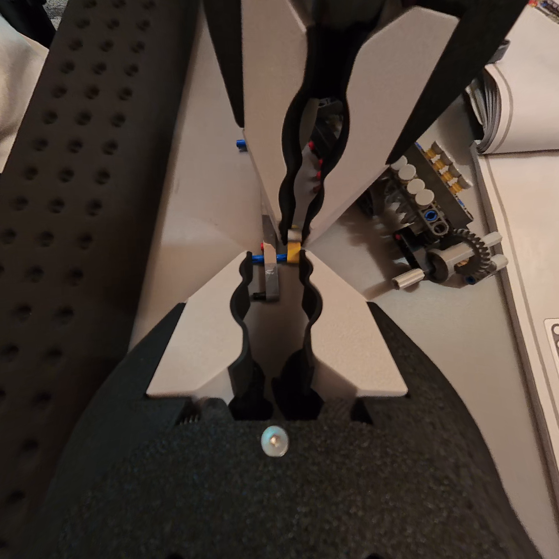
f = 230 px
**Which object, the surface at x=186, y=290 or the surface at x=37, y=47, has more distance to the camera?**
The surface at x=37, y=47

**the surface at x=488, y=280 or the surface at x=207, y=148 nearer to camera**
The surface at x=488, y=280

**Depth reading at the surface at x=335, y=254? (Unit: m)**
0.153 meters

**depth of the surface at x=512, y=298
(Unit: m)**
0.140 meters

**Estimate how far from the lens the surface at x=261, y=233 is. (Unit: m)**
0.157 meters

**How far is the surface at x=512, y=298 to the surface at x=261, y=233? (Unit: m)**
0.158 meters

